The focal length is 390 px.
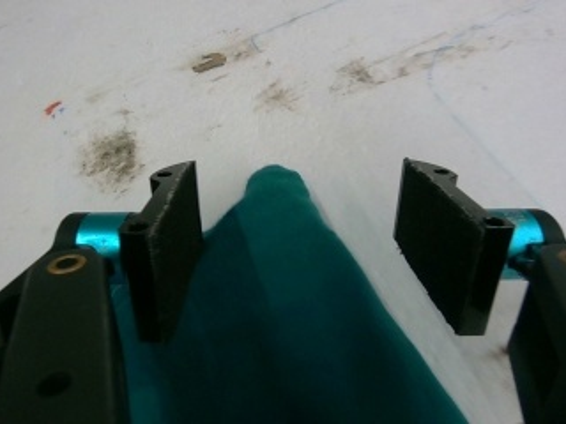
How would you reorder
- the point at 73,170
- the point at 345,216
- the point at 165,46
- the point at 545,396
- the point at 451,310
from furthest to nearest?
the point at 165,46 → the point at 73,170 → the point at 345,216 → the point at 451,310 → the point at 545,396

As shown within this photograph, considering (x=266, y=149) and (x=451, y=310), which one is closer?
(x=451, y=310)

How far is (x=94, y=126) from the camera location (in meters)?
0.173

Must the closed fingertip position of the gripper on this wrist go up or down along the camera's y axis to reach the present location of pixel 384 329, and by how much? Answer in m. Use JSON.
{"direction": "down", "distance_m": 0.023}

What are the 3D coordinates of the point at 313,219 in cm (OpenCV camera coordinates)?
(0.9, 0.2, 11.2)

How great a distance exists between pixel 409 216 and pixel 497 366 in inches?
1.94

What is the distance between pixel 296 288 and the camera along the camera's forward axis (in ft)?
0.330

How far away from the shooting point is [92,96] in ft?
0.604

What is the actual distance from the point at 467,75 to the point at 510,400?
12.2 cm

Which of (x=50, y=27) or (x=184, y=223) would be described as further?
(x=50, y=27)

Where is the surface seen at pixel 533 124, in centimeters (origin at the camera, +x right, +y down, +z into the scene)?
(9.3, -3.2, 14.5)

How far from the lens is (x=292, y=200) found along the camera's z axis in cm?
11.8

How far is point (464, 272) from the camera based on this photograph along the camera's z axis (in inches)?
3.10

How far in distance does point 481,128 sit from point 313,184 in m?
0.067

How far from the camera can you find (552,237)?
0.264 ft

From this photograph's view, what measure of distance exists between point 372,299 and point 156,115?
12.4cm

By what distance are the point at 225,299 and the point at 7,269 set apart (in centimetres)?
9.7

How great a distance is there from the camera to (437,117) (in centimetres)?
15.2

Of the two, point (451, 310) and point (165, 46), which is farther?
point (165, 46)

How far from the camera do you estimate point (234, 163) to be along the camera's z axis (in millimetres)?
153

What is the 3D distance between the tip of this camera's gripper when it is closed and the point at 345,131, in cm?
6.0

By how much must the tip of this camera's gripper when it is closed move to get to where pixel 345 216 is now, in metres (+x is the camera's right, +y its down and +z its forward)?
(0.017, -0.005, 0.023)

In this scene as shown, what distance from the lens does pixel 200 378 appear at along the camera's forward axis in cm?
9.5

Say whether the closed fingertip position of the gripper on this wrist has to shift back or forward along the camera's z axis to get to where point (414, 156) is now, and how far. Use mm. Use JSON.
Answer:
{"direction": "forward", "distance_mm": 32}

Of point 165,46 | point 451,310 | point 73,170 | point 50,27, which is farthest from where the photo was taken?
point 50,27

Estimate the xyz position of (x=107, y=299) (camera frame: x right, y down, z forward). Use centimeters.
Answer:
(-2.8, 1.4, 6.1)
